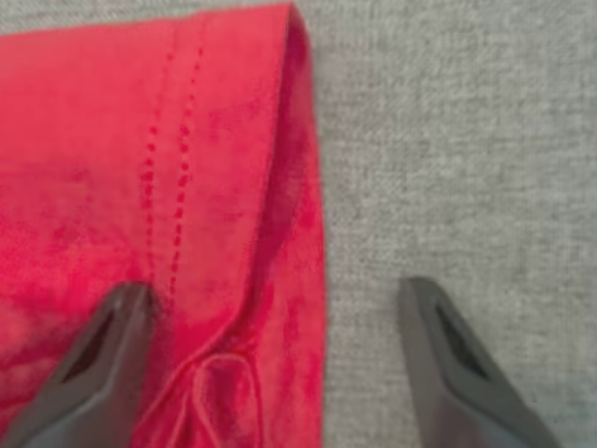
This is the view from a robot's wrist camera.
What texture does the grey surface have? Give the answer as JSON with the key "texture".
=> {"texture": "woven"}
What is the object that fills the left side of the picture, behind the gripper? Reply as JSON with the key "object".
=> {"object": "piece of folded fabric"}
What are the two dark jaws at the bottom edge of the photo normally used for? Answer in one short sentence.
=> They are normally used for gripping and picking things up.
Could you estimate how far the red cloth at (6, 251) is from the camera?
=> roughly 4.2 in
